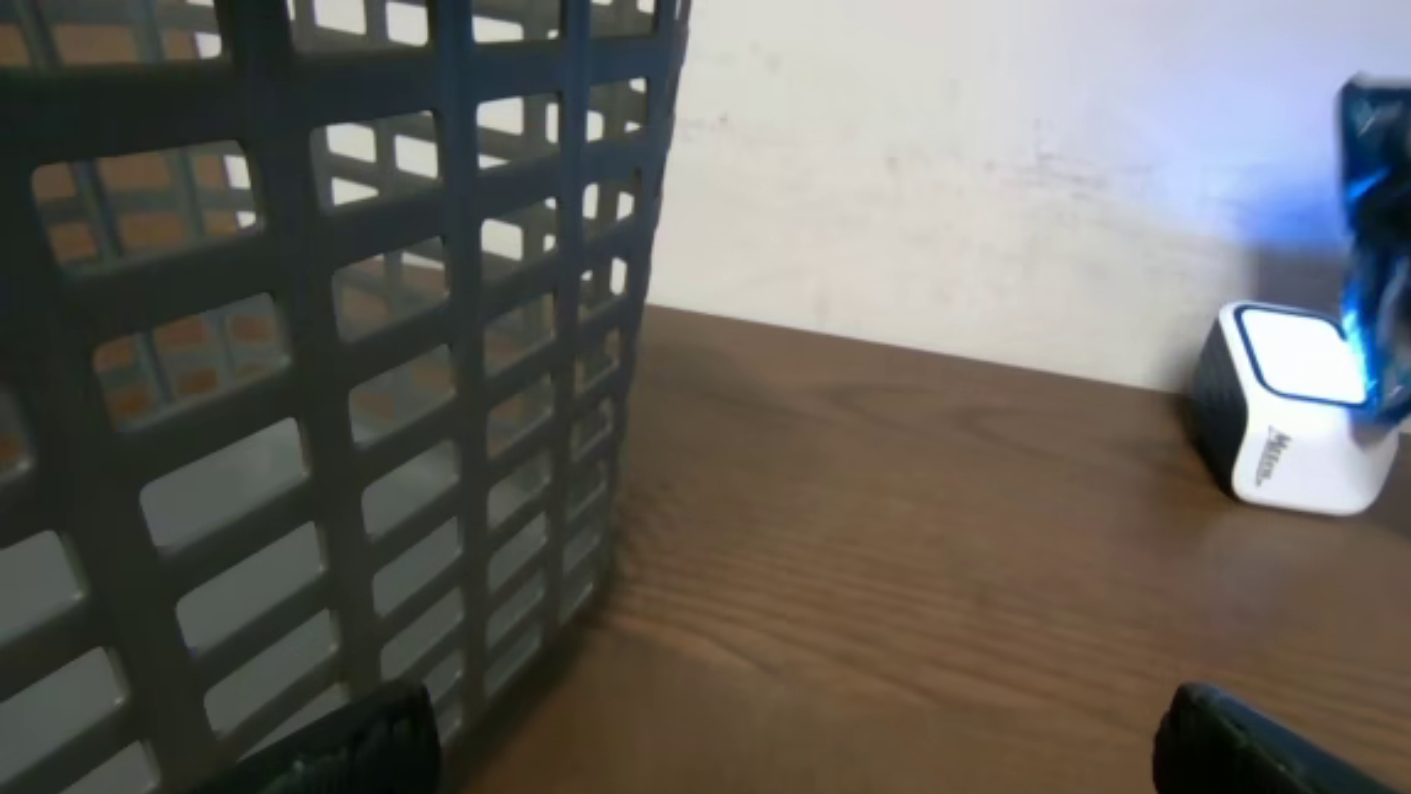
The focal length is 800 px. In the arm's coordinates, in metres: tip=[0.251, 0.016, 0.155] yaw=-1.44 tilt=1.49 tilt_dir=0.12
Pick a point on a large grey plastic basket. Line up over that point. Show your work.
Large grey plastic basket: pixel (286, 355)
Going straight down, the gripper lands: below the image
Error right in the image ≈ -0.082 m
Error up in the image ≈ 0.049 m
Image right, in the arm's axes = (cos(yaw), sin(yaw)) = (cos(-1.44), sin(-1.44)) = (0.130, -0.991)
Image up, in the arm's axes = (-sin(yaw), cos(yaw)) = (0.991, 0.130)
Move = error right × image right + error up × image up = -0.082 × (0.130, -0.991) + 0.049 × (0.991, 0.130) = (0.038, 0.088) m
Goal = tip + move = (0.251, 0.016) + (0.038, 0.088) = (0.289, 0.104) m
Distance to move = √(0.038² + 0.088²) = 0.096 m
Lined up before moving (within 0.02 m)? 0.096 ≥ 0.02, so no
